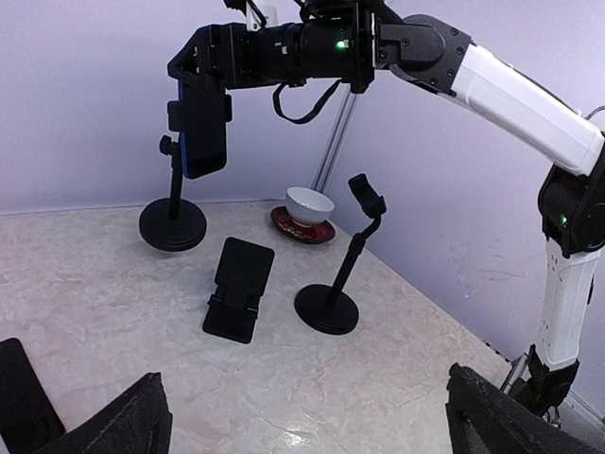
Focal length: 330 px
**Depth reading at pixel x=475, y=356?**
56cm

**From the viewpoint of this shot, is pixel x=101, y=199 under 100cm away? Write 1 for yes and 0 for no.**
1

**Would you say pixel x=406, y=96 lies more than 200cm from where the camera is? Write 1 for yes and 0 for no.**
0

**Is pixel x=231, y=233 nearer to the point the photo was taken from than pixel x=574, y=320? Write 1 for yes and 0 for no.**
0

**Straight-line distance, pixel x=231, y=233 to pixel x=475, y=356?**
55cm

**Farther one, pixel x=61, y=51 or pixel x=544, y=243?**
pixel x=544, y=243

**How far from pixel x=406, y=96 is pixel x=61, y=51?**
78cm

